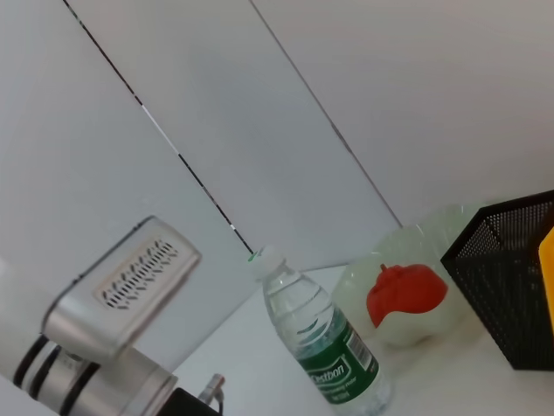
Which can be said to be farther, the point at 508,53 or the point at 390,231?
the point at 390,231

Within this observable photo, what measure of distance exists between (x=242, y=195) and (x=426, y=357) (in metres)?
0.518

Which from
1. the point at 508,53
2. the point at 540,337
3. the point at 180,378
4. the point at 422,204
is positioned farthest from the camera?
the point at 180,378

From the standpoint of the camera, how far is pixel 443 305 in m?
0.469

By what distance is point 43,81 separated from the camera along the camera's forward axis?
2.991ft

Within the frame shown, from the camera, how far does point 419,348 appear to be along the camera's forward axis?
1.719 ft

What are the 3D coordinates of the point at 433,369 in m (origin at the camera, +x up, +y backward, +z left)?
(-0.146, -0.481, -0.142)

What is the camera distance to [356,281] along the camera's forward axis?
64.1cm

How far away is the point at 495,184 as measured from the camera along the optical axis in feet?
1.870

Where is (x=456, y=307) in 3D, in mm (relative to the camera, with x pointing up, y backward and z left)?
(-92, -491, -166)

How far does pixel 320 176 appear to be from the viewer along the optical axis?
768mm

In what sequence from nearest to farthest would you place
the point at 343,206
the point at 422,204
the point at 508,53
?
the point at 508,53 → the point at 422,204 → the point at 343,206

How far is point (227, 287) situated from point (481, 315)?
0.667 m

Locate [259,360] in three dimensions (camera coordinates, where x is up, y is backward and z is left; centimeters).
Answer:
(-21.3, -74.0, 2.4)

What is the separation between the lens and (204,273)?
100.0 centimetres

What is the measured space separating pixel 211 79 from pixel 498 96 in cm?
44.4

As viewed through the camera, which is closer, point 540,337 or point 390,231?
point 540,337

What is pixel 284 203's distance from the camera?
872 mm

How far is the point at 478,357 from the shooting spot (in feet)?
1.502

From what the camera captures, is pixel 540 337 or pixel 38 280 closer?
pixel 540 337

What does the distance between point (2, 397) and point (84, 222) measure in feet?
0.975

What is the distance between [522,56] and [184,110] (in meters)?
0.581

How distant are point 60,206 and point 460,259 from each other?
2.353 feet
